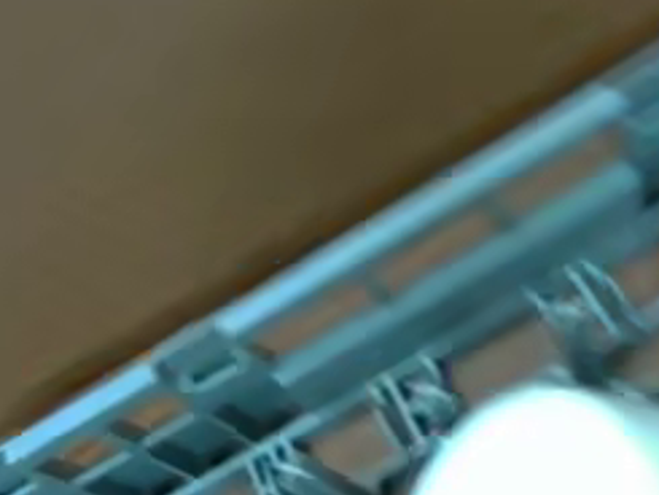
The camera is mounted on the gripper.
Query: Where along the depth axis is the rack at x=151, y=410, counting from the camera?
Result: Approx. 34.0 centimeters
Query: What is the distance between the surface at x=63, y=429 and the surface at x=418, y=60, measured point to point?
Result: Approx. 20.4 centimeters
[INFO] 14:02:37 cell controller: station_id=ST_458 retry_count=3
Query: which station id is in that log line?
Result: The station id is ST_458.
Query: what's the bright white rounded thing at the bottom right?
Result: I can't tell for sure, it's just a smooth, overexposed white shape with a rounded edge.
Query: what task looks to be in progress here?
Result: The task isn't clear from this frame, which just shows a close-up of a slatted grey-blue part against a brown surface.
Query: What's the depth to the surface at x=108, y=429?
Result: Approx. 33.2 centimeters
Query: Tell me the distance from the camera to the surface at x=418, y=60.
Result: Approx. 37.1 centimeters
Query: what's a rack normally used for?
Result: A rack is normally used to hold or organize items.
